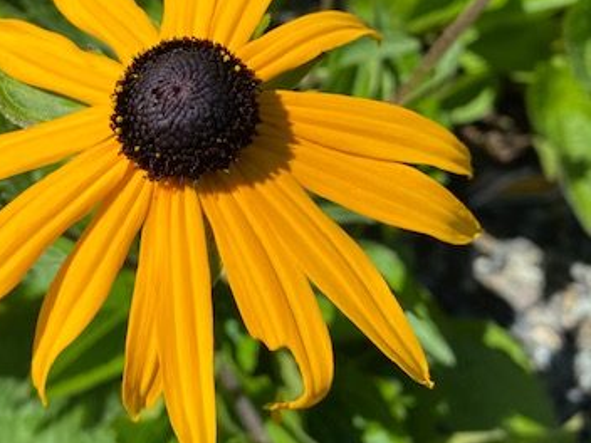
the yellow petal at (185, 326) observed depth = 210 millimeters
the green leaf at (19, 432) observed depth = 302 millimeters
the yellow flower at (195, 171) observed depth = 218 millimeters
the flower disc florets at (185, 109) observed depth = 214 millimeters
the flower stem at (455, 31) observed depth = 257 millimeters
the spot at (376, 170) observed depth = 221 millimeters
